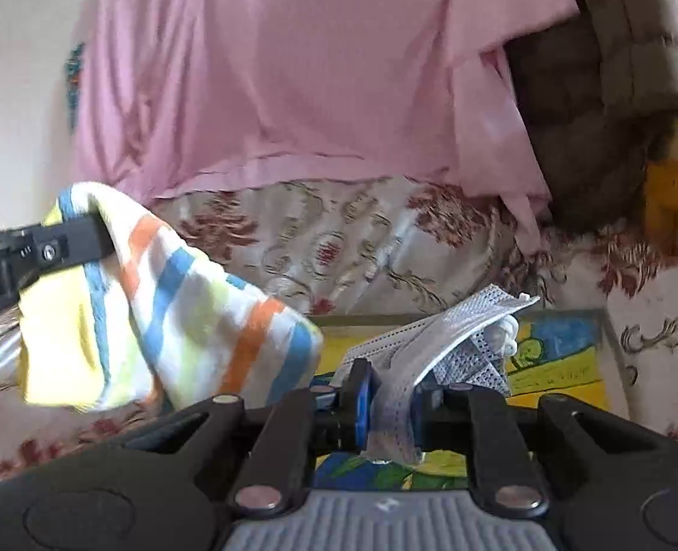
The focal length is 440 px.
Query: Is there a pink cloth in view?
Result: Yes, a pink cloth hangs at the top.
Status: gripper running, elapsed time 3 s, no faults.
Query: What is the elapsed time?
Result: The elapsed time is 3 s.
Query: In the actual world, the white face mask near (432, 344) is how far from the colourful picture box near (557, 361)? (in m) A rough figure will do. Digits only.
Result: 0.34
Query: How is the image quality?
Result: Slightly soft and grainy
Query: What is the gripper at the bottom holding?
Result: A white face mask
